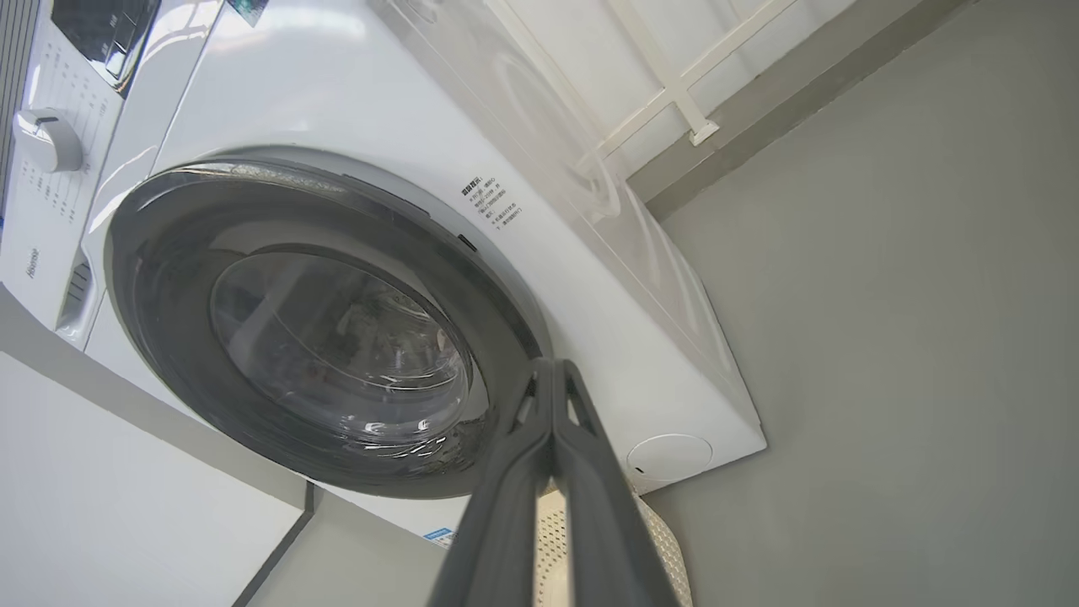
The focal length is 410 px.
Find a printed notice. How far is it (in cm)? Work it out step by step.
Position in the image: (485, 192)
Opposite edges: (474, 179), (509, 223)
Apparent size = sqrt((509 - 474)^2 + (223 - 179)^2) = 56 px
True size ≈ 4.6 cm
Depth = focal length * true size / apparent size = 410 * 4.6 / 56 = 33.7 cm
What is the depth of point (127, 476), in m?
1.259
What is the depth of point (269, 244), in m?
0.359
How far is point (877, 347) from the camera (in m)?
0.498
